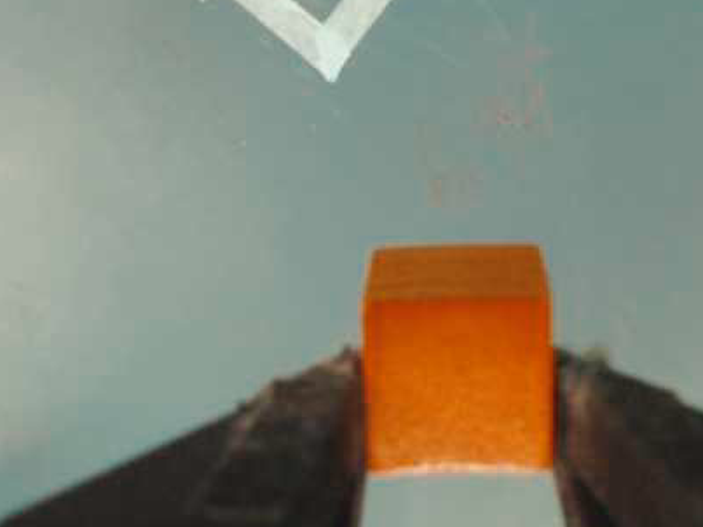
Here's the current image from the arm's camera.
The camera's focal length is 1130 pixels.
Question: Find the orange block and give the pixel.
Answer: x=457, y=353

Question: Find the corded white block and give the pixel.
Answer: not found

